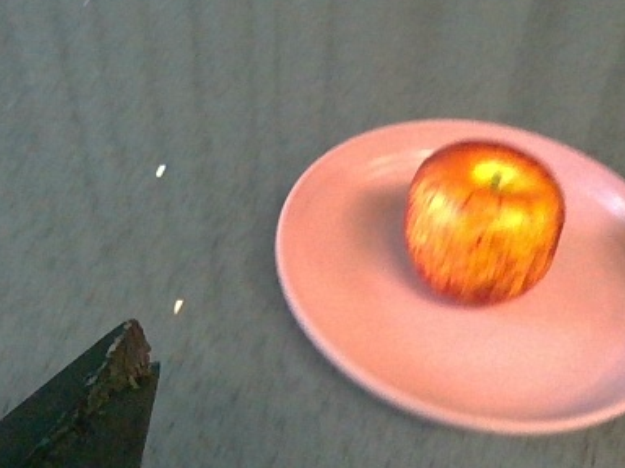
So how far away from us is the plate @ (352, 281) in this picture? Report lengths in cm.
Answer:
31.5
Out of the spot at pixel (77, 44) and the apple @ (484, 221), which one is the farther away?
Answer:
spot at pixel (77, 44)
What is the depth value of the spot at pixel (4, 197)? Report lengths in cm.
Answer:
36.6
which of the spot at pixel (541, 220) and the spot at pixel (212, 303) does the camera see from farther away
Answer:
spot at pixel (212, 303)
